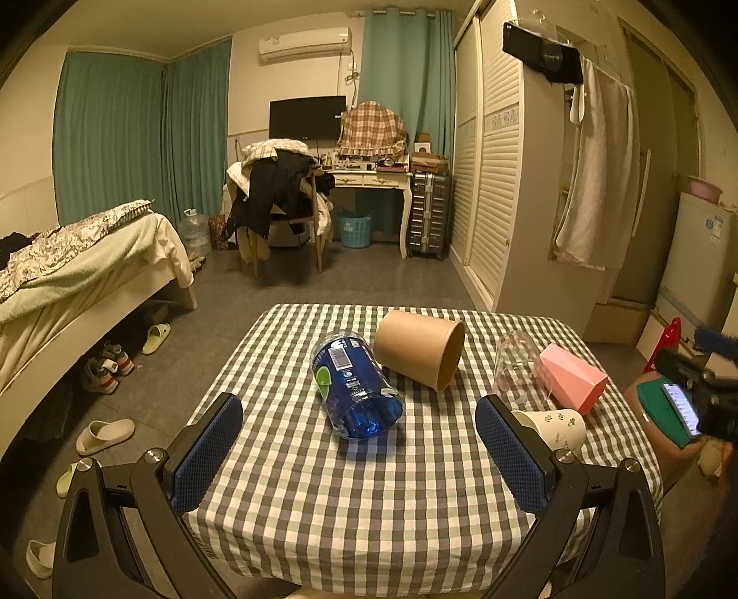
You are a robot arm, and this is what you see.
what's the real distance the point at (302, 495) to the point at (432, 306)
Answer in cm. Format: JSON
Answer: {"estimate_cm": 150.7}
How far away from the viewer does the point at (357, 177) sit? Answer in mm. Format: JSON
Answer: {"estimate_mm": 2055}
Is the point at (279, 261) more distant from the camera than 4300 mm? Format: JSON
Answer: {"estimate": false}
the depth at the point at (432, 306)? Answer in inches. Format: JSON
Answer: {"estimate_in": 63.9}
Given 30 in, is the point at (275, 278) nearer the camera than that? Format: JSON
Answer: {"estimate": false}
